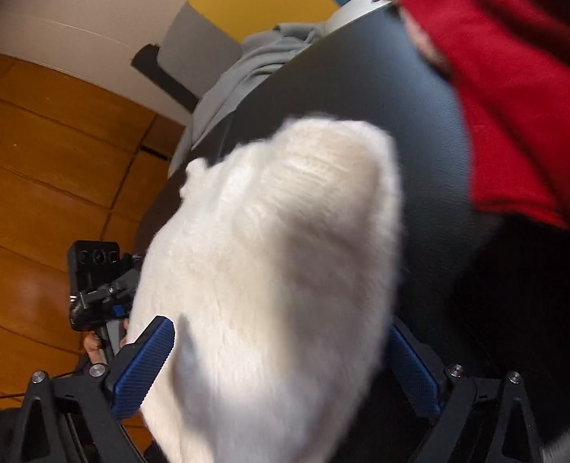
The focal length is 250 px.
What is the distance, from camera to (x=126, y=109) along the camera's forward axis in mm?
1208

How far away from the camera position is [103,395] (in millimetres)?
46

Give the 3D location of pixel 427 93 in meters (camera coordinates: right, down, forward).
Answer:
(0.108, -0.106, 0.140)

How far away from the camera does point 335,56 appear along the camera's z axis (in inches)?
10.01

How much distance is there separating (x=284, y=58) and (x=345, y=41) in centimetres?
42.8

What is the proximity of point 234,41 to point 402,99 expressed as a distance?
898 mm

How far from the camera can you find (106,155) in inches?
42.79

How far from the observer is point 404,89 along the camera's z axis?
158mm

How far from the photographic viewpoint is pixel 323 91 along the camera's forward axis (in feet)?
0.795

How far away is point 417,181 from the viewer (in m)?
0.131

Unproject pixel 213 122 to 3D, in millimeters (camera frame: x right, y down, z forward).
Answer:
(-245, -384, 770)

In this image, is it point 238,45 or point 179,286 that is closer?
point 179,286

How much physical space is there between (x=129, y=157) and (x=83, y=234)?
53.1 cm

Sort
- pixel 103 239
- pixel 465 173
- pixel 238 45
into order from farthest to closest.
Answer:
pixel 103 239 > pixel 238 45 > pixel 465 173

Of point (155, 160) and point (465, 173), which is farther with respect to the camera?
point (155, 160)

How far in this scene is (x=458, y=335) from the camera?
85mm

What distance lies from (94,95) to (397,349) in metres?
1.861
